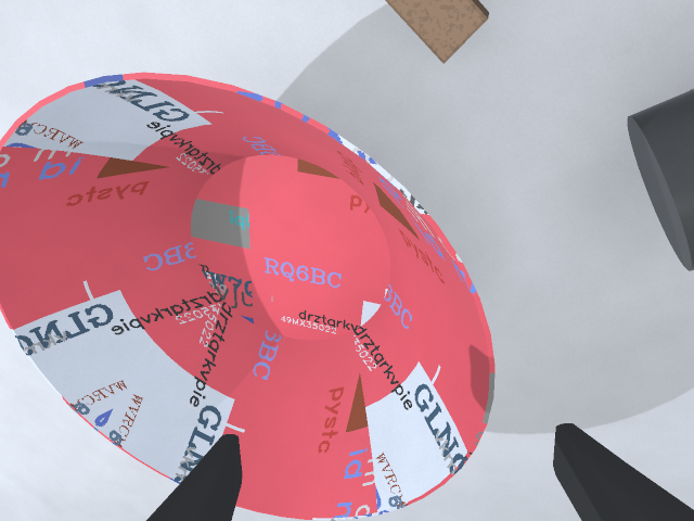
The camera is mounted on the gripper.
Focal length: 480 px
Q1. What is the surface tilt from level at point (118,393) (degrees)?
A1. 60

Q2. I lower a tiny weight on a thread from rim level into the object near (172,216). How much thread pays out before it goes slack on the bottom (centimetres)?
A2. 6

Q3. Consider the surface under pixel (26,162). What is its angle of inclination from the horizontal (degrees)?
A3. 64

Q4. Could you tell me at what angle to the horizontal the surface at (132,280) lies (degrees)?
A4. 56

